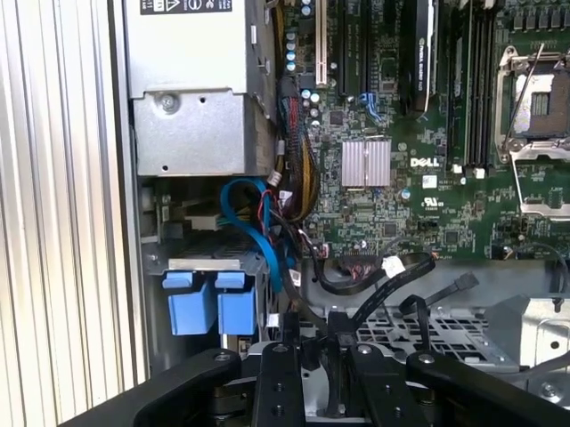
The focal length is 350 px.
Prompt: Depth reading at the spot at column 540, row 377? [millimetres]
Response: 260

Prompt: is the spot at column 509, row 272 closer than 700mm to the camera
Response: Yes

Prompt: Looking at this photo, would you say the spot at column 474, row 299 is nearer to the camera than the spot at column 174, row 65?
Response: No

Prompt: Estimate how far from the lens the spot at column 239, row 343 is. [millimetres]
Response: 222

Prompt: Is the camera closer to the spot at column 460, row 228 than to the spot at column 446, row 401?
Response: No

